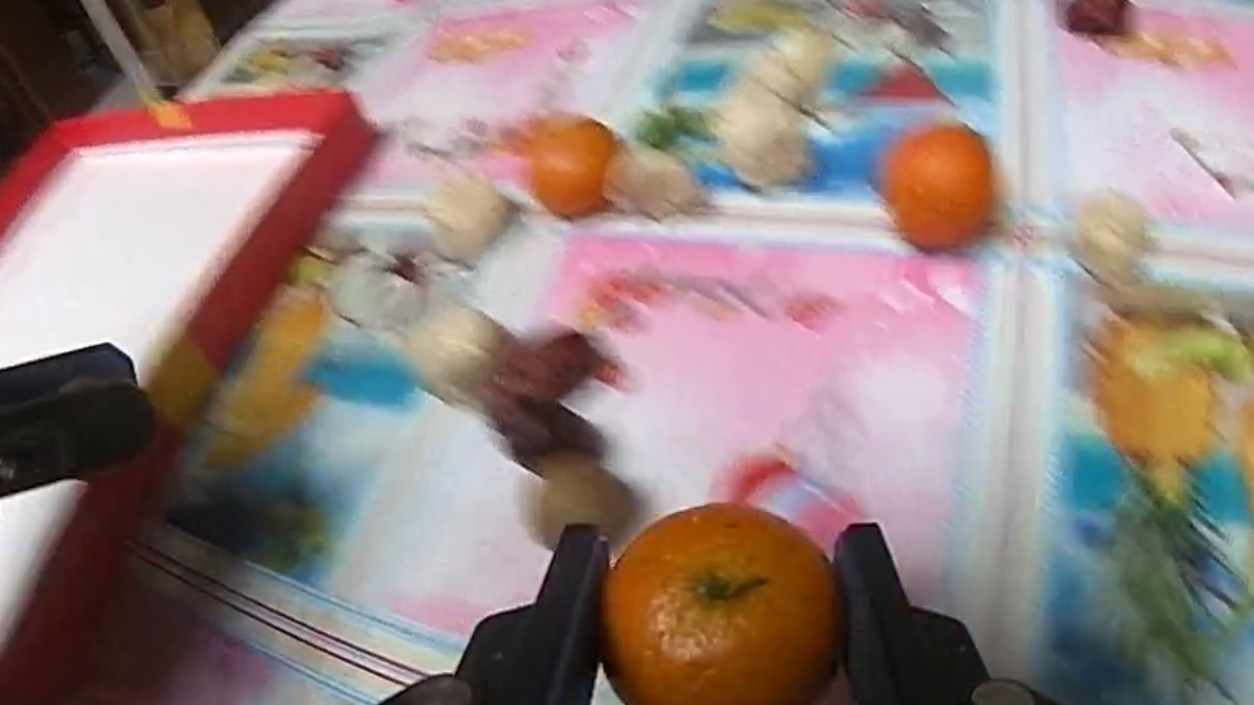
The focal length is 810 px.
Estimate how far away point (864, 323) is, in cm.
20.0
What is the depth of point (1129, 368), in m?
0.18
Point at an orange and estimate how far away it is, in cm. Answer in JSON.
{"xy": [717, 622], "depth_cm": 9.6}
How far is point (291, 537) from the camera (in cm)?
19.1
